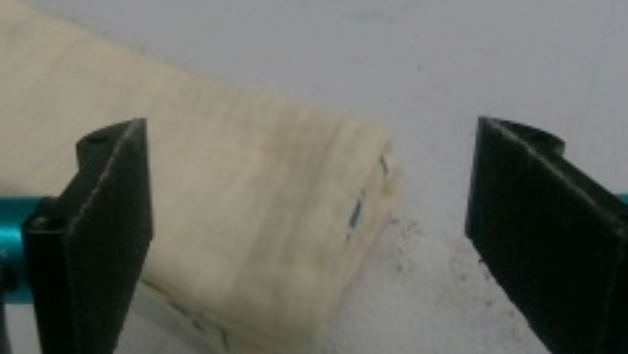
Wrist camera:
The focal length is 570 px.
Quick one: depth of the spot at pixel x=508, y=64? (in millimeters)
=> around 223 millimeters
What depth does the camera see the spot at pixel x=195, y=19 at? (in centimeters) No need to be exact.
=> around 23 centimeters
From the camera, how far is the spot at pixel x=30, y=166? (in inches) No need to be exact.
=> around 6 inches
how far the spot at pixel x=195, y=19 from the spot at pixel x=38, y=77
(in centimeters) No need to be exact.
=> around 7 centimeters
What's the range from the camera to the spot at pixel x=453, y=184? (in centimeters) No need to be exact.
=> around 18 centimeters
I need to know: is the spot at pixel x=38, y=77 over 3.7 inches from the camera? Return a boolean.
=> true
